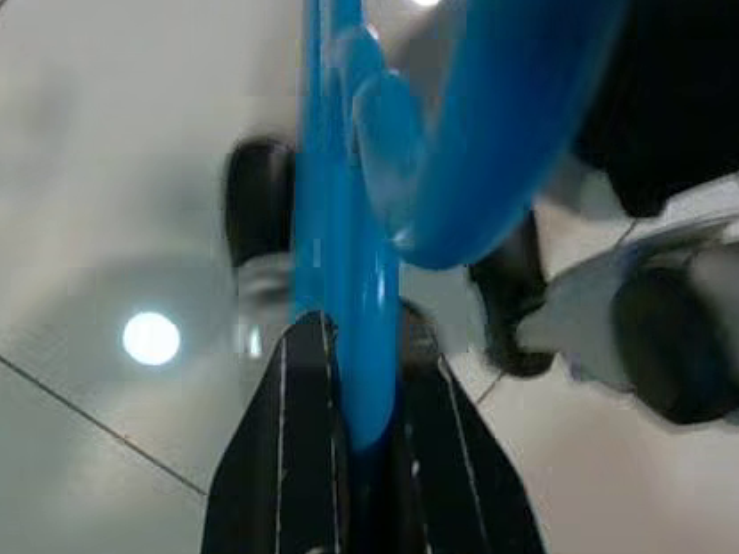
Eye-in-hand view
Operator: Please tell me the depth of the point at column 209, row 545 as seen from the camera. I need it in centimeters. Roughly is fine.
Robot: Maybe 7 centimeters.
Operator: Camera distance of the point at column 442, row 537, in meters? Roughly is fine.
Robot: The depth is 0.07 meters.
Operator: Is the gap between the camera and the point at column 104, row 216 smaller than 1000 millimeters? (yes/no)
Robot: yes
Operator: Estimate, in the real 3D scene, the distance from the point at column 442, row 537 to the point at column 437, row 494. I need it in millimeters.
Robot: ~4 millimeters
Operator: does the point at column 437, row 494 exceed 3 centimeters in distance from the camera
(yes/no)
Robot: yes
